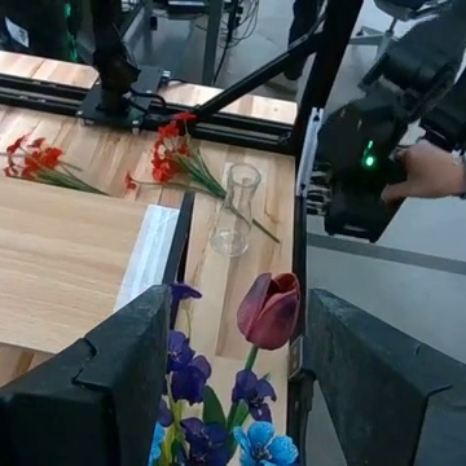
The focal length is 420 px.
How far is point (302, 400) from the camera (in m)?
0.491
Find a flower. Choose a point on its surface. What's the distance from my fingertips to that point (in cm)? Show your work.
Where the fingertips would meet: at (244, 309), depth ≈ 11.0 cm
Flower: at (276, 448), depth ≈ 21.0 cm
Ahead = object depth − fingertip depth = 21.0 − 11.0 = 10.0 cm
Right of the fingertips ≈ 2.5 cm
Down from the fingertips ≈ 8.8 cm
Straight-line distance = √(ahead² + right² + down²) = √(10.0² + 2.5² + 8.8²) = 13.6 cm
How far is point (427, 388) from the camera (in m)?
0.061
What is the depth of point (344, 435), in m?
0.086
